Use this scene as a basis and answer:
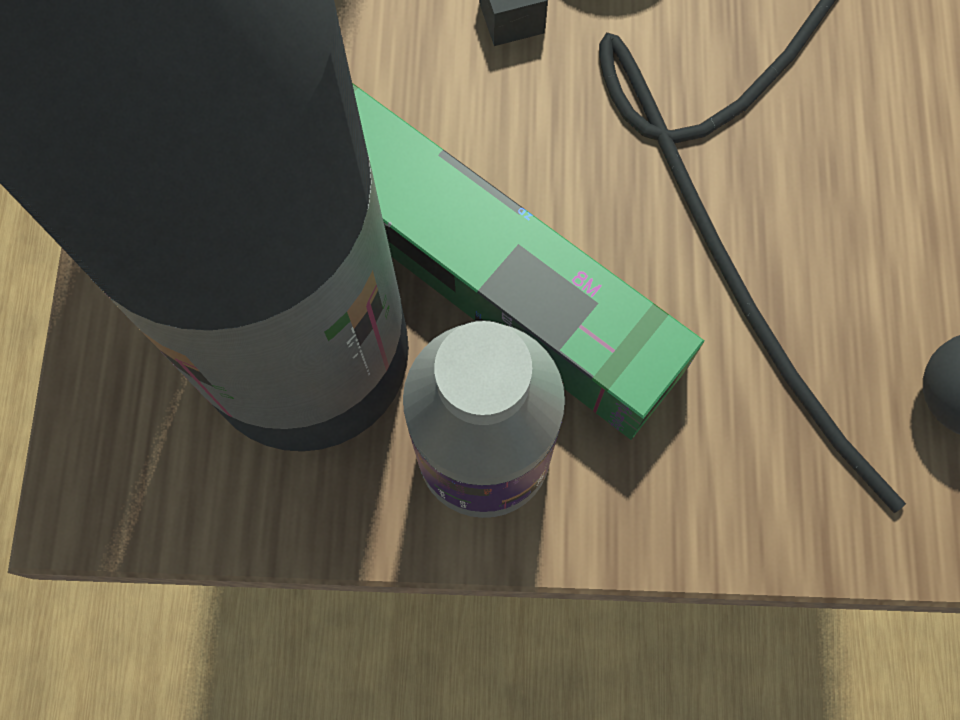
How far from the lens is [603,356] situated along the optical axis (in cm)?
41.3

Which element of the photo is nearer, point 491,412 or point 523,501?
point 491,412

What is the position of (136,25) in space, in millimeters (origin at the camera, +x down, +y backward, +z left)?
(-61, -194, 63)

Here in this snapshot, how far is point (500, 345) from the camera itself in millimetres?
328

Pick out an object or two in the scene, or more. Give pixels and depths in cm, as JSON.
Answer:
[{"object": "box", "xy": [522, 274], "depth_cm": 42.3}]

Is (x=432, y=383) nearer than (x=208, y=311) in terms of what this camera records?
No

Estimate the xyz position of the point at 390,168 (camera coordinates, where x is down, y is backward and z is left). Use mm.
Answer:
(-79, -438, 37)

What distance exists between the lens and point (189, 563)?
0.428 meters

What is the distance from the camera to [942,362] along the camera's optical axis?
1.374ft

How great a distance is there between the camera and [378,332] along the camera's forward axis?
14.62 inches

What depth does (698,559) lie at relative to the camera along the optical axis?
427 mm

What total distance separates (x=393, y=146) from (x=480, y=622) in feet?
3.103

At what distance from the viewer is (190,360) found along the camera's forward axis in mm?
327

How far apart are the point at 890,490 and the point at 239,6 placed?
1.082ft

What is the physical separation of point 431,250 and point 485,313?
0.113 ft

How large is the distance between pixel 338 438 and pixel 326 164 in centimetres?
19.8

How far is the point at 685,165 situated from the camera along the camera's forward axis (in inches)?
18.86

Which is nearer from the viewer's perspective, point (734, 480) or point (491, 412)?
point (491, 412)
